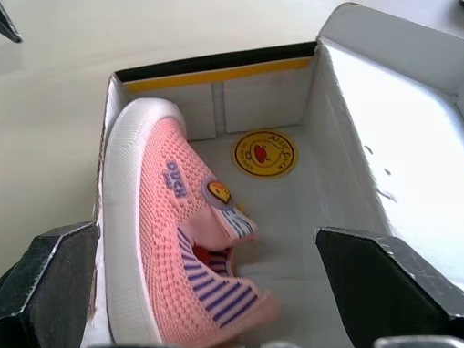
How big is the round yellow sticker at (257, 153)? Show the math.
Actual size ≈ 4.5 cm
Endpoints: (232, 153), (296, 153)
Apparent size = 296 − 232 = 64 px
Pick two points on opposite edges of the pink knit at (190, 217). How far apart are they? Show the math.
Actual size ≈ 12.9 cm
Endpoints: (165, 118), (222, 341)
Apparent size = √((222 − 165)² + (341 − 118)²) = 230 px
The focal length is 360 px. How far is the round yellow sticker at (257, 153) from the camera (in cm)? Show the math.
Depth = focal length × actual size ÷ apparent size = 360 × 4.5 ÷ 64 = 25.3 cm
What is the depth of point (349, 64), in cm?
20.1
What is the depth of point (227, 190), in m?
0.210
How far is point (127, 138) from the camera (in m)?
0.193
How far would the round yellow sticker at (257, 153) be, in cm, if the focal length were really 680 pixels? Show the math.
Depth = focal length × actual size ÷ apparent size = 680 × 4.5 ÷ 64 = 47.8 cm
